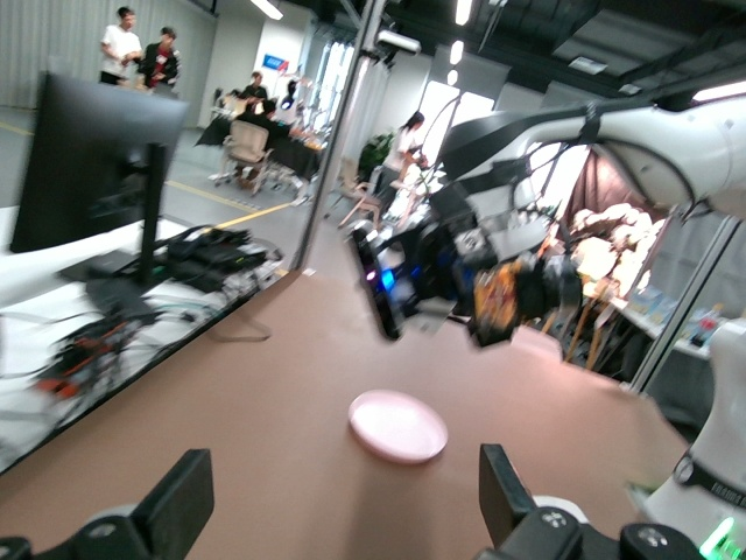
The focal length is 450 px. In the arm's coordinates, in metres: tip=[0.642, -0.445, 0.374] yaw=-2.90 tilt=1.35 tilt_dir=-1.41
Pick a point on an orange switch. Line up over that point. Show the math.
Orange switch: at (500, 301)
Spot straight below the gripper: below the picture
Error right in the picture ≈ 0.156 m
Error up in the picture ≈ 0.314 m
Picture right, in the arm's axes = (cos(yaw), sin(yaw)) = (cos(-2.90), sin(-2.90)) = (-0.971, -0.239)
Picture up, in the arm's axes = (-sin(yaw), cos(yaw)) = (0.239, -0.971)
Move = error right × picture right + error up × picture up = 0.156 × (-0.971, -0.239) + 0.314 × (0.239, -0.971) = (-0.076, -0.342) m
Goal = tip + move = (0.642, -0.445) + (-0.076, -0.342) = (0.566, -0.787) m
Distance to move = √((-0.076)² + (-0.342)²) = 0.350 m
Lined up before the move (within 0.02 m)? 0.350 ≥ 0.02, so no
